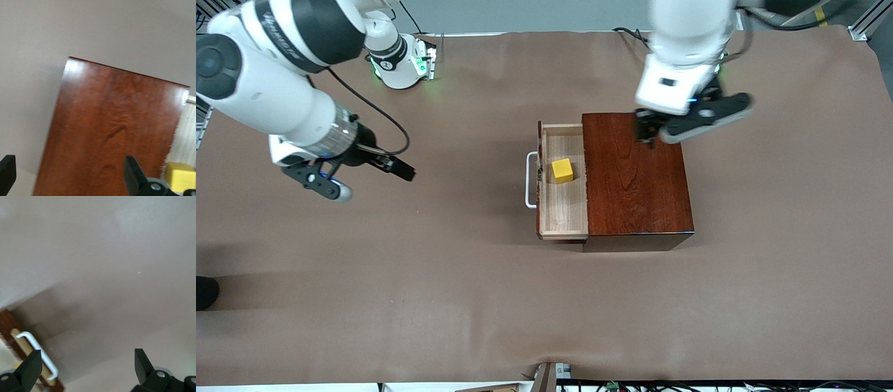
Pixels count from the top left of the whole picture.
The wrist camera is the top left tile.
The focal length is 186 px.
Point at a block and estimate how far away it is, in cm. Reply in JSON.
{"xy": [180, 176], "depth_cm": 39.9}
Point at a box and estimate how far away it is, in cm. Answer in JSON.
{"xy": [109, 141], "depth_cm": 39.1}
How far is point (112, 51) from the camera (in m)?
0.599
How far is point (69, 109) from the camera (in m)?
0.409
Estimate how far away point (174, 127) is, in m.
0.364
